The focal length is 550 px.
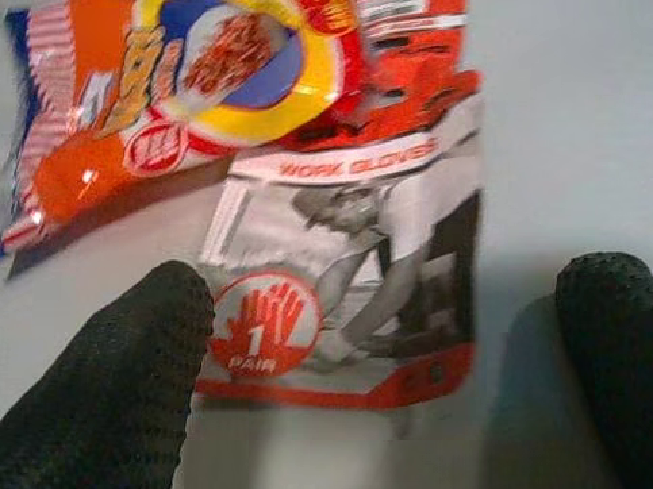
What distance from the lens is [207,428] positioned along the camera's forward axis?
112 millimetres

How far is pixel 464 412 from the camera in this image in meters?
0.10

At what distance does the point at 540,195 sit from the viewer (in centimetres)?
11.7

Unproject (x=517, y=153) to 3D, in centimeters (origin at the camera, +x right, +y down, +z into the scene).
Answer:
(4.4, -2.1, 12.6)

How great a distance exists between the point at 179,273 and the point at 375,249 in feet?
0.14

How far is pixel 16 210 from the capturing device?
0.15 m

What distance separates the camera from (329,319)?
0.380ft

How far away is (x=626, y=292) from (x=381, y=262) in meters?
0.05

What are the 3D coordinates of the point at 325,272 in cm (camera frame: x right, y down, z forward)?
(0.0, 0.6, 12.4)

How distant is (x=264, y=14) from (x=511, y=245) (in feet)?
0.37

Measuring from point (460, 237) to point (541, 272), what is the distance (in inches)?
0.69

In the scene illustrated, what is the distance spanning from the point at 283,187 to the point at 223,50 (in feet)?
0.20

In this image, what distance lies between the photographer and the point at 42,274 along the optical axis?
161mm

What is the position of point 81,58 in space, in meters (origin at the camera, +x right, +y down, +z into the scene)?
(-0.083, -0.063, 0.187)

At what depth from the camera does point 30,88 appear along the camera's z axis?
0.18 metres

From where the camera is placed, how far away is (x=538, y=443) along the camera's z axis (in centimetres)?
9.0

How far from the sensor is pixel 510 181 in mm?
122

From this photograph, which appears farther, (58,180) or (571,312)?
(58,180)

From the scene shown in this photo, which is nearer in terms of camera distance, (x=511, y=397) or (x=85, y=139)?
(x=511, y=397)

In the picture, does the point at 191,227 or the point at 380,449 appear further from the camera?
the point at 191,227

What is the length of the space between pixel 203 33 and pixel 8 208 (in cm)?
8.9
